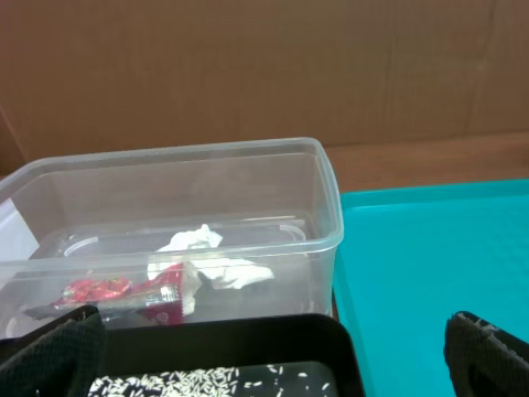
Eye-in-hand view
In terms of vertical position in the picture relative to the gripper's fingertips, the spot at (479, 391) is further down.
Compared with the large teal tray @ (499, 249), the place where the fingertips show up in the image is lower.
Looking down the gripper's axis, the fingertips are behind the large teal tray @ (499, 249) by 225 millimetres.
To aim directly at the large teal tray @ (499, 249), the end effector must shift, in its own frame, down.
